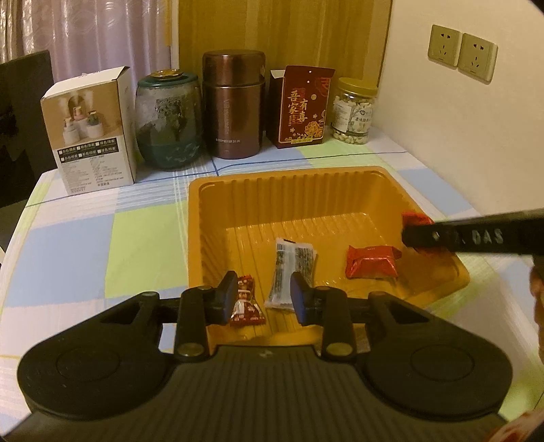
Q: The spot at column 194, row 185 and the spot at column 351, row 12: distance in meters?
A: roughly 0.534 meters
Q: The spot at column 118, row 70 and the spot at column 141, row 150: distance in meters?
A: roughly 0.152 meters
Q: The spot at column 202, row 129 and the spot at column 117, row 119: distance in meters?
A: roughly 0.159 meters
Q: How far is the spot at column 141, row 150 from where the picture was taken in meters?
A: 0.402 meters or so.
